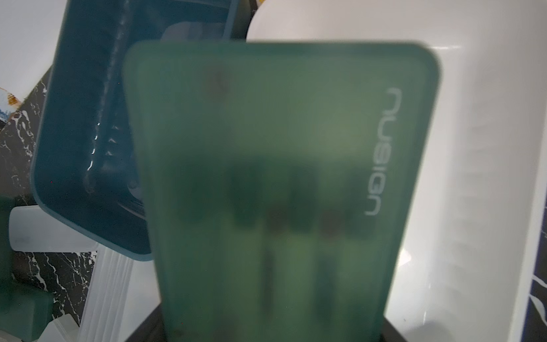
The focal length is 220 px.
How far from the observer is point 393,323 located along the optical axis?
23.9 cm

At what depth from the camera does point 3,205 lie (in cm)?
38.3

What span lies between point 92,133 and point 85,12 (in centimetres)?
15.6

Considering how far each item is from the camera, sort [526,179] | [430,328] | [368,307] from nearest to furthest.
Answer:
[368,307], [526,179], [430,328]

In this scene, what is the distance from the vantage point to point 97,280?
0.34 metres

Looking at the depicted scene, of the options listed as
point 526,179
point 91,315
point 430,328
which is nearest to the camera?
point 526,179

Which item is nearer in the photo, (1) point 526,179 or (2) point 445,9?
(1) point 526,179

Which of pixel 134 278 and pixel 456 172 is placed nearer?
pixel 456 172

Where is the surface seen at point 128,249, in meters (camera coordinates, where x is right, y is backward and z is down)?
(-0.164, -0.244, 0.083)

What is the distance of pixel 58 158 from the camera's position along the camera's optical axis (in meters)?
0.31

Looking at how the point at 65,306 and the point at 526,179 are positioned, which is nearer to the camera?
the point at 526,179

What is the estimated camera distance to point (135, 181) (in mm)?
333

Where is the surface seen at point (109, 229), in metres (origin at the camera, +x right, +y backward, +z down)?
(-0.208, -0.273, 0.069)

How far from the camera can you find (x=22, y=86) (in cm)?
42.0

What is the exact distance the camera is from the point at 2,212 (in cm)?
37.8

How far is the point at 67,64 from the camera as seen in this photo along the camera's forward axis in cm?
29.9

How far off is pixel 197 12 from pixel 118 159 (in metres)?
0.24

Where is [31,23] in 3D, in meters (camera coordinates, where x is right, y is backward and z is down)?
(-0.408, -0.367, -0.232)

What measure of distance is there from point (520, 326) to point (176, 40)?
0.46 meters

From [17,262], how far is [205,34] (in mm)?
525

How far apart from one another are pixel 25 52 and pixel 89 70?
0.20 metres

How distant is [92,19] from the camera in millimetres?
311

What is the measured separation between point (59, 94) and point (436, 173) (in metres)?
0.48
